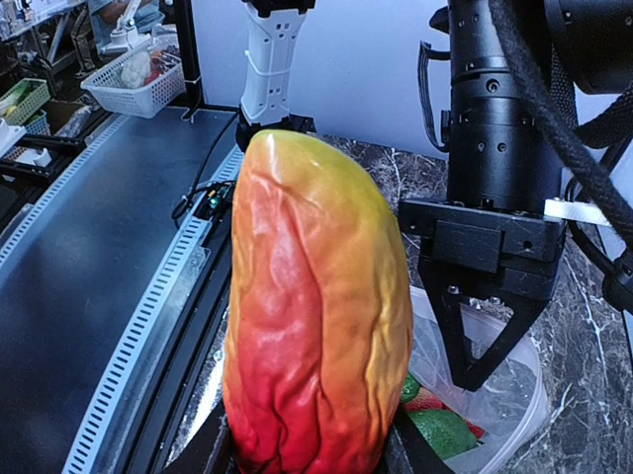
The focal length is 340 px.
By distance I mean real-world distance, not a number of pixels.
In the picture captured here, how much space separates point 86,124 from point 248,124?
0.572m

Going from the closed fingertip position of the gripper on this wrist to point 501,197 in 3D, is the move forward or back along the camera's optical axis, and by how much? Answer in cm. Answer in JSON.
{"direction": "forward", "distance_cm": 2.7}

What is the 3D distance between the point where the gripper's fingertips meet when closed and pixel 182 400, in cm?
34.4

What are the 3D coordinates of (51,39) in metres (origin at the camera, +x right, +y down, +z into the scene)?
(-2.573, -1.992, 2.328)

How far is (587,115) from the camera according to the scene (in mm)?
535

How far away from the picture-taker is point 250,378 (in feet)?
0.224

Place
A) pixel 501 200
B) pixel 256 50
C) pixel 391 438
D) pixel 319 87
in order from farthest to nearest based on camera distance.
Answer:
pixel 319 87 → pixel 256 50 → pixel 501 200 → pixel 391 438

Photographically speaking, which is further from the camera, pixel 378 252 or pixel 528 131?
pixel 528 131

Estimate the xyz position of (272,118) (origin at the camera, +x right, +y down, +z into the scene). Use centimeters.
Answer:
(-5.0, -17.3, 46.9)

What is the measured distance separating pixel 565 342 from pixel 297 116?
2.369 ft

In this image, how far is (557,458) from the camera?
30.6 cm

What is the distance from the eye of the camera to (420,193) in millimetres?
613

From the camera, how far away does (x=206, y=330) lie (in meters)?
0.430

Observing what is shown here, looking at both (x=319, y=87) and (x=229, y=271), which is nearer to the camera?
(x=229, y=271)

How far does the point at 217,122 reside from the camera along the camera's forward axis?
73.0 cm

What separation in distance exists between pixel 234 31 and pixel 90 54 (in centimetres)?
324.3

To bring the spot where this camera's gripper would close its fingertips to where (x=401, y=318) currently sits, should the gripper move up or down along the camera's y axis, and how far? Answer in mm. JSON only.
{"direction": "up", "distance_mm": 33}

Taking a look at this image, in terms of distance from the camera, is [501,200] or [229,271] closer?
[501,200]

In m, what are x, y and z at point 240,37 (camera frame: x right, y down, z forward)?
(-0.141, -0.425, 0.624)

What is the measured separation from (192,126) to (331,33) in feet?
1.216

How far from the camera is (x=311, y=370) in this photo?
0.066 meters

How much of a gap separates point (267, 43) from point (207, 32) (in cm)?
39.2

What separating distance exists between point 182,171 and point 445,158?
0.551 meters

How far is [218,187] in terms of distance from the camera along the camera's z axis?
0.592 meters

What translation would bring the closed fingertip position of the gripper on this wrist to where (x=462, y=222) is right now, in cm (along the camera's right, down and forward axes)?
(5.5, -5.7, 1.8)

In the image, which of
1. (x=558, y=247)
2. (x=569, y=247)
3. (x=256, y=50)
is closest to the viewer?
(x=558, y=247)

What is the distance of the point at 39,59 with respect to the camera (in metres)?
2.069
